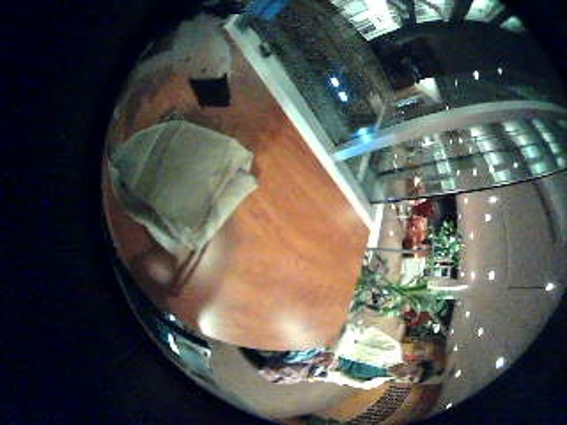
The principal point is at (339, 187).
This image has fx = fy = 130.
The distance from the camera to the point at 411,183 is 1036 mm.
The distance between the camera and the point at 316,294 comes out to 354 mm.
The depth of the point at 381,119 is 732 mm.
